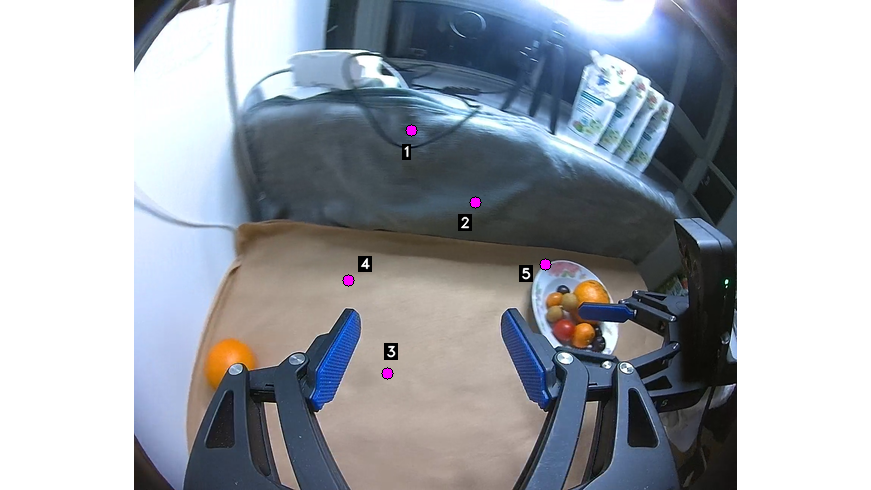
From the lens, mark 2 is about 28.5 centimetres away.
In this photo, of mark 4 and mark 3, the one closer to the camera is mark 3.
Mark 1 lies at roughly 22.6 centimetres from the camera.
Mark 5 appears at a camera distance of 35.8 centimetres.
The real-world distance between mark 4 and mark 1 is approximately 20.4 centimetres.
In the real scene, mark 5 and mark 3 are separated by 29.6 centimetres, point to point.
